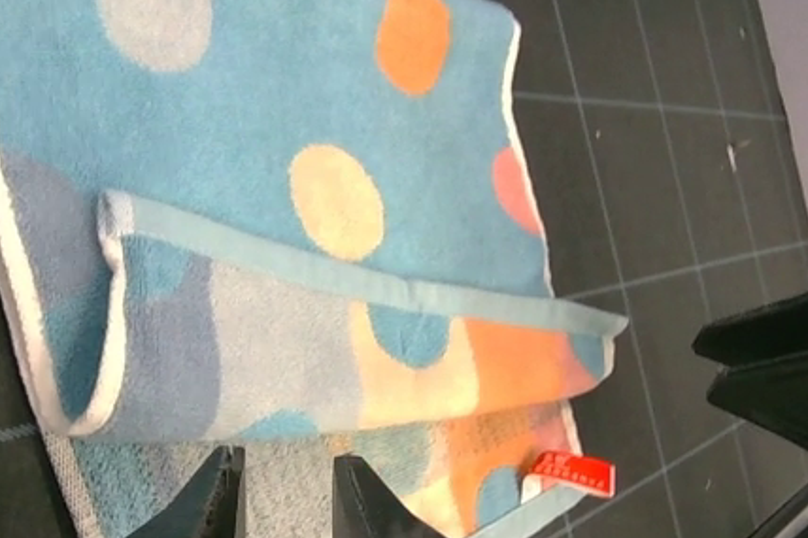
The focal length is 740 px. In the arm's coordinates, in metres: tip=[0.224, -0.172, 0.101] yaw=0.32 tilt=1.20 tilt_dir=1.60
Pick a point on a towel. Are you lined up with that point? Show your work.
Towel: pixel (267, 233)
Spot straight below the gripper: (109, 493)
Gap right in the image ≈ 0.048 m
Gap up in the image ≈ 0.091 m
Image right, in the arm's axes = (cos(yaw), sin(yaw)) = (cos(0.32), sin(0.32)) = (0.949, 0.315)
Image up, in the arm's axes = (-sin(yaw), cos(yaw)) = (-0.315, 0.949)
Move = gap right × image right + gap up × image up = 0.048 × (0.949, 0.315) + 0.091 × (-0.315, 0.949) = (0.017, 0.101) m
Goal = tip + move = (0.224, -0.172) + (0.017, 0.101) = (0.241, -0.071) m
Length of the move = √(0.017² + 0.101²) = 0.102 m
Lined up (within 0.02 m)? 0.102 ≥ 0.02, so no
